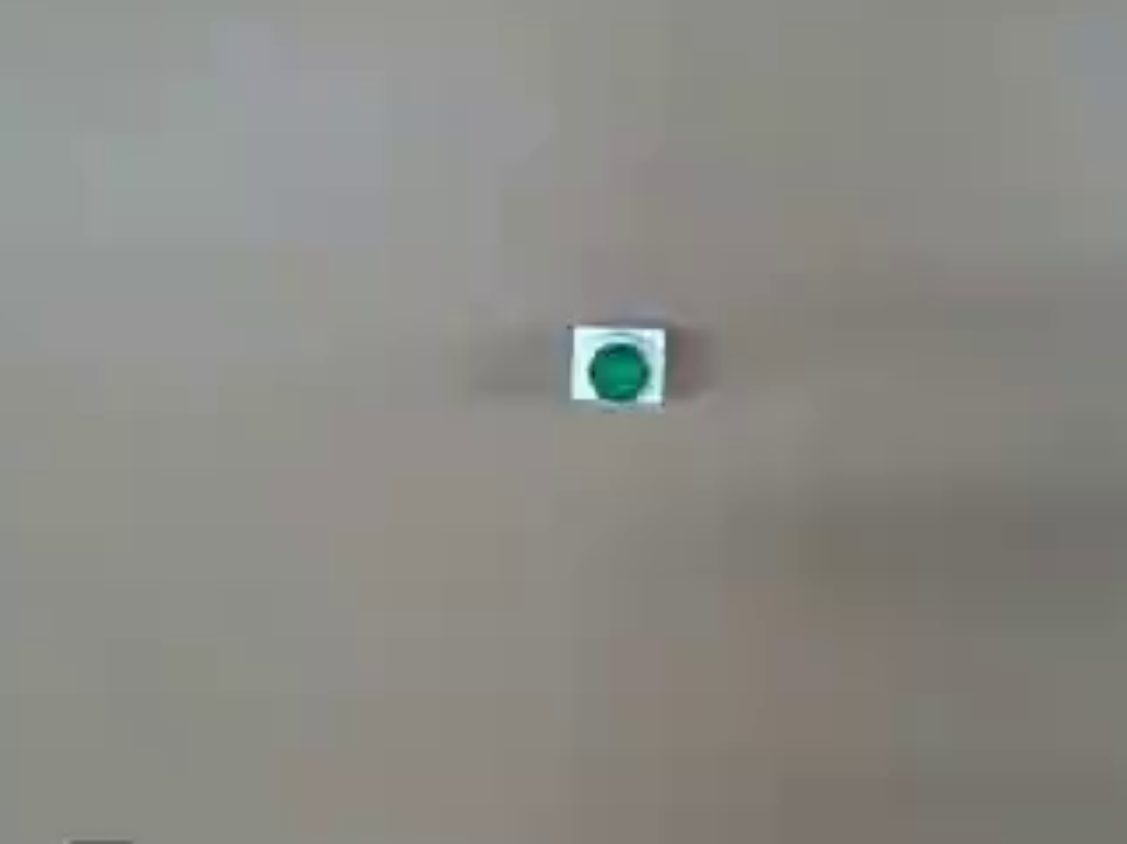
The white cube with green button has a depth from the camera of 0.533 m.
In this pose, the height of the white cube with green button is 0.075 m.
